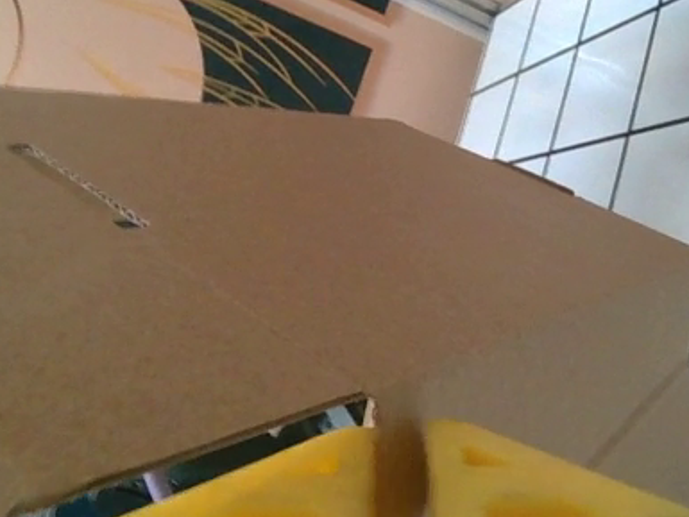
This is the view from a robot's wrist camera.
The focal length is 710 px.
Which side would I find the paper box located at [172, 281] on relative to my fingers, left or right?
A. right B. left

B.

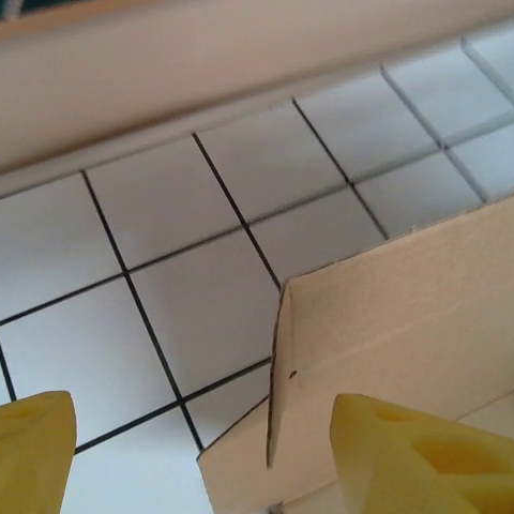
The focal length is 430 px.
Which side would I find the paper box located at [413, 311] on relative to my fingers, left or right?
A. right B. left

A.

